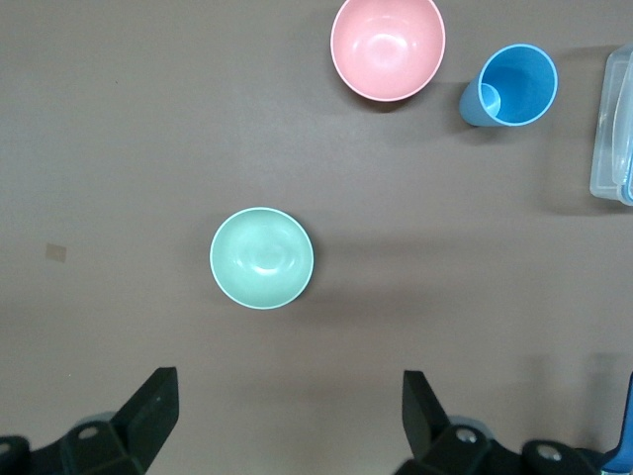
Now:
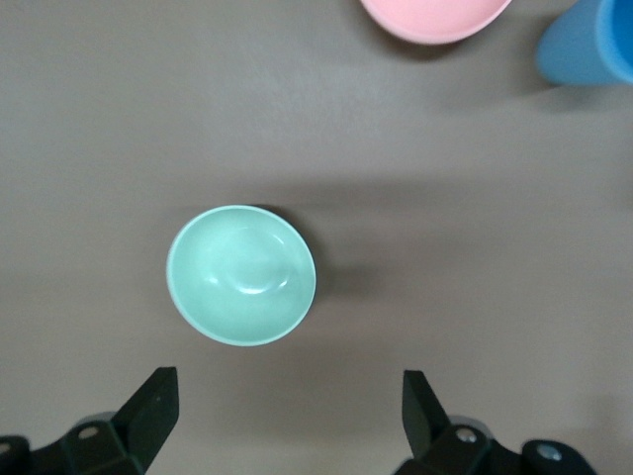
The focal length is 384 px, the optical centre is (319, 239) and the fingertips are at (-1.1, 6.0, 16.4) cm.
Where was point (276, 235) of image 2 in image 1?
[286, 230]
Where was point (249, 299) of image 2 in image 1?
[265, 276]
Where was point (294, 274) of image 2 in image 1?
[298, 258]
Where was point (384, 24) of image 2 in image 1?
[355, 90]
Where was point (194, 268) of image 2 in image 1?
[227, 254]
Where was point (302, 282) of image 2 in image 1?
[304, 264]
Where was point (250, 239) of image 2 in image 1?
[267, 235]
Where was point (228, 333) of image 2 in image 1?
[250, 301]
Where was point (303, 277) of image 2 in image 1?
[304, 260]
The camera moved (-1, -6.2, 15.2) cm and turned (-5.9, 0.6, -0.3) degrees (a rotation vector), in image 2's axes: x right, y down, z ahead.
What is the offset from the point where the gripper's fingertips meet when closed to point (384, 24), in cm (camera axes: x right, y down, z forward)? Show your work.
Match in image 1: (355, 90)
Lens distortion: small
Corrected for the turn = (355, 90) rotated by (5.9, -0.6, 0.3) degrees = (353, 43)
Parallax in x = 353 - 384 = -31 px
Pixels from centre = 353 - 319 = 34 px
Depth = (focal length × move right - pixels from centre × move ahead) / parallax = (384 × (-1) - 34 × 15.2) / (-31) = (-384 - 516.8) / (-31) = -900.8 / (-31) = 29.1 cm
Right of the camera = (x - centre x) × depth / focal length = (384 - 319) × 29.1 / 384 = 4.9 cm
Down from the camera = (y - centre y) × depth / focal length = (24 - 239) × 29.1 / 384 = -16.3 cm
From the fingertips = (right, down, depth) - fingertips = (4.9, -16.3, 29.1) - (-1.1, 6.0, 16.4) = (6.0, -22.3, 12.7) cm
Between the fingers? no
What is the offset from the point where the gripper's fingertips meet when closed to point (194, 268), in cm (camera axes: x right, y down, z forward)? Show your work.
Match in image 1: (227, 254)
Lens distortion: small
Corrected for the turn = (227, 254) rotated by (5.9, -0.6, 0.3) degrees = (223, 214)
Parallax in y = 214 - 268 = -54 px
Pixels from centre = 214 - 239 = -25 px
Depth = (focal length × move down - pixels from centre × move ahead) / parallax = (384 × (-6.2) - (-25) × 15.2) / (-54) = (-2380.8 - (-380)) / (-54) = -2000.8 / (-54) = 37.1 cm
Right of the camera = (x - centre x) × depth / focal length = (194 - 319) × 37.1 / 384 = -12.1 cm
Down from the camera = (y - centre y) × depth / focal length = (268 - 239) × 37.1 / 384 = 2.8 cm
From the fingertips = (right, down, depth) - fingertips = (-12.1, 2.8, 37.1) - (-1.1, 6.0, 16.4) = (-11.0, -3.2, 20.7) cm
Between the fingers? no
